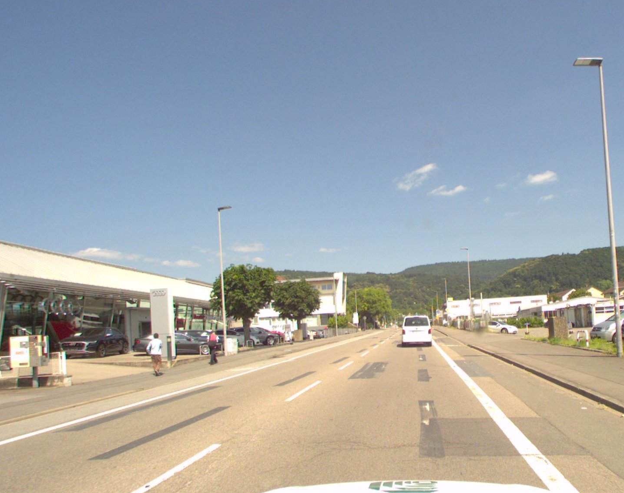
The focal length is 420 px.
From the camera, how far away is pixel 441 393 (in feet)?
26.5

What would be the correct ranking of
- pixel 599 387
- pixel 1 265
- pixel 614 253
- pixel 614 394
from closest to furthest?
pixel 614 394 < pixel 599 387 < pixel 614 253 < pixel 1 265

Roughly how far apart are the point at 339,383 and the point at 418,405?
3866 mm

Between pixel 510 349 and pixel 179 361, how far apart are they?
1620 centimetres

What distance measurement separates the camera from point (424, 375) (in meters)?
11.2

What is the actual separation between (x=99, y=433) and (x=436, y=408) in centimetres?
562

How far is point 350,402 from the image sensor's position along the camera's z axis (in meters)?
7.92

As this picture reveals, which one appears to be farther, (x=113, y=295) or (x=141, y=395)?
(x=113, y=295)

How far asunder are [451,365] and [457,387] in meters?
5.17

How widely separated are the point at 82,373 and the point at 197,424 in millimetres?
15078

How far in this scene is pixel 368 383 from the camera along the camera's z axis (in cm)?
1033

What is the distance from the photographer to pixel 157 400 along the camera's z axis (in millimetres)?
10966

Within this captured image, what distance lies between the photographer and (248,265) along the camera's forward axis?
33.6 metres

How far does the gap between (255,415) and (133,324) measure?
2745 cm

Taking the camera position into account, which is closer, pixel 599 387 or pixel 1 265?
pixel 599 387

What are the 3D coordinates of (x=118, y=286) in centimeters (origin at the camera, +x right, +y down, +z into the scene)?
(-1325, 303, 3330)

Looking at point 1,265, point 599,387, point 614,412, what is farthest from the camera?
point 1,265

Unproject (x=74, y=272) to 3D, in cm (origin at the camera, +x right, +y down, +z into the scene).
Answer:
(-1520, 201, 3179)

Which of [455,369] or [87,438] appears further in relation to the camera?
[455,369]

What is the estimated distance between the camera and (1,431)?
9.03 metres

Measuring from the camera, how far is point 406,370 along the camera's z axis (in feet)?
42.5

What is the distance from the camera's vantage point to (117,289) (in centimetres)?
3227

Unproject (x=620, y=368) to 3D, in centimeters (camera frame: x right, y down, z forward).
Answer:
(764, 287, 892)
